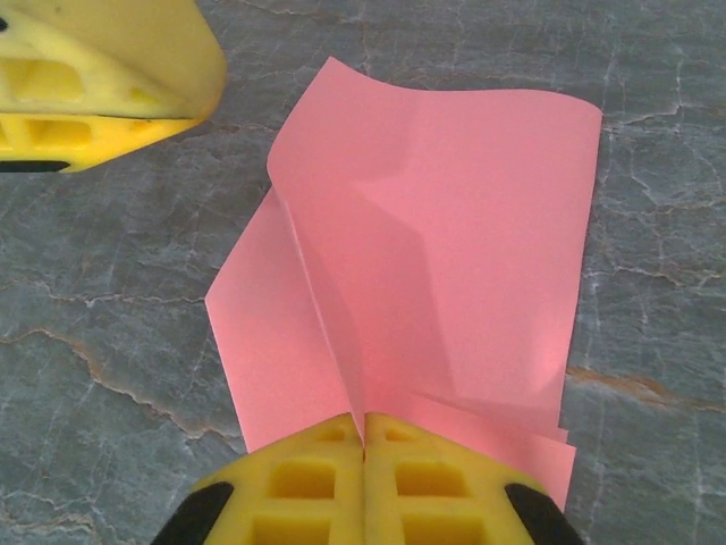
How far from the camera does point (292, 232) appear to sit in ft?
0.49

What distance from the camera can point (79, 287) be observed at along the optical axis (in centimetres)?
16.0

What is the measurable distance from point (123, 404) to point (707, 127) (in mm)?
197

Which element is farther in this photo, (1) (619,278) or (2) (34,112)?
(1) (619,278)

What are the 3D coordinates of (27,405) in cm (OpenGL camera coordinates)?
(-10.8, -4.4, -14.0)

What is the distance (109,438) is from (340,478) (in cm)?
9.5

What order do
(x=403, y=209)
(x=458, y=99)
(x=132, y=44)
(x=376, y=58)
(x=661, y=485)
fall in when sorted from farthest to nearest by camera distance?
(x=376, y=58)
(x=458, y=99)
(x=403, y=209)
(x=661, y=485)
(x=132, y=44)

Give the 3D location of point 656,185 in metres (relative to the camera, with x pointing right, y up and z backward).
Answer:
(0.085, 0.024, -0.129)

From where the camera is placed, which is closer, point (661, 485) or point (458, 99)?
point (661, 485)

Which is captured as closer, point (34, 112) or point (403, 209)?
point (34, 112)

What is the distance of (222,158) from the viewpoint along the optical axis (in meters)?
0.18

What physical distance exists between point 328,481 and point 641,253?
102 millimetres

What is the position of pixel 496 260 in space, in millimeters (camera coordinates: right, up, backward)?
(36, 2, -125)

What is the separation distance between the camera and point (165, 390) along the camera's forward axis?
131mm

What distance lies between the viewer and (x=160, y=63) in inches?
2.95

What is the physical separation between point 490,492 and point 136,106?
85 millimetres

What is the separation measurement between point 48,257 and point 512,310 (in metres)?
0.17

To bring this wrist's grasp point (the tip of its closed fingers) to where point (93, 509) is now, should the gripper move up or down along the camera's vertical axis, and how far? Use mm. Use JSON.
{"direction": "down", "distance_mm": 29}

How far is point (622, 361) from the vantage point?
10.7cm

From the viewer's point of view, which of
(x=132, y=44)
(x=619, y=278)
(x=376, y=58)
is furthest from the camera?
(x=376, y=58)

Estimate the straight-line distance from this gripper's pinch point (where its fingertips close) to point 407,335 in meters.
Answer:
0.03

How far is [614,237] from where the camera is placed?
0.12 meters

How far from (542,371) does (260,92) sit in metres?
0.16

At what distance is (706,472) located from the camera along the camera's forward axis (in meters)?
0.09

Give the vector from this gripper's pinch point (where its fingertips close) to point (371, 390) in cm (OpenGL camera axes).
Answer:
(0.1, 0.4, -2.3)

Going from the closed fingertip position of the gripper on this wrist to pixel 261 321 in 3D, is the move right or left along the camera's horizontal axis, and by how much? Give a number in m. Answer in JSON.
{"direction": "left", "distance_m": 0.032}

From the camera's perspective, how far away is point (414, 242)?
132 millimetres
